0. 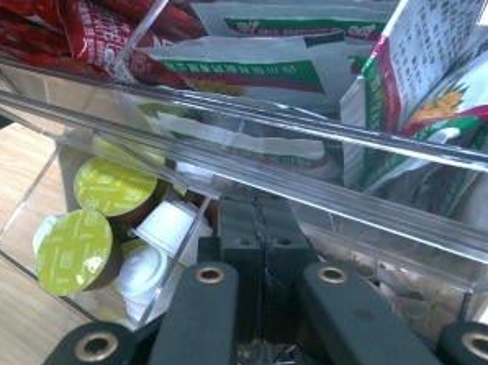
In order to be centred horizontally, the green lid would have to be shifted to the right.
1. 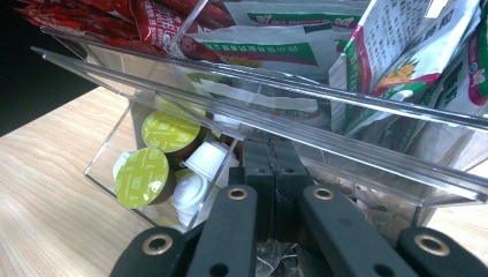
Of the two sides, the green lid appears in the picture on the left.
